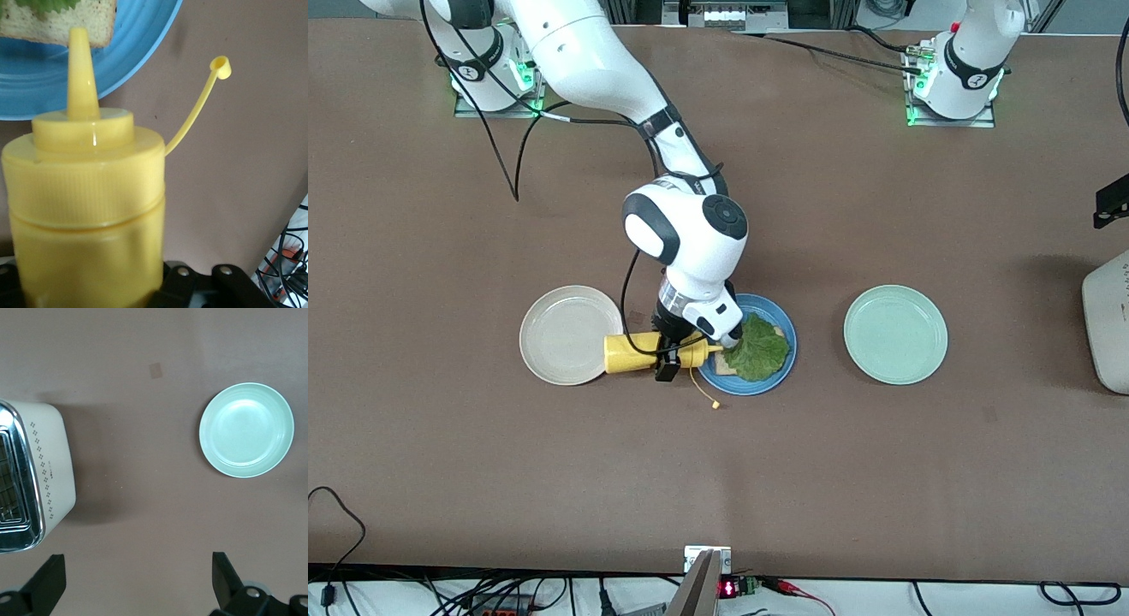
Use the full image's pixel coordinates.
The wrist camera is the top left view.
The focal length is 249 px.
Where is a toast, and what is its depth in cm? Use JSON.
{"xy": [41, 22], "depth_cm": 13.9}
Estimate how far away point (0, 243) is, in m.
0.230
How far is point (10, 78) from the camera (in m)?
0.156
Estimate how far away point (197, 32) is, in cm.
19.2
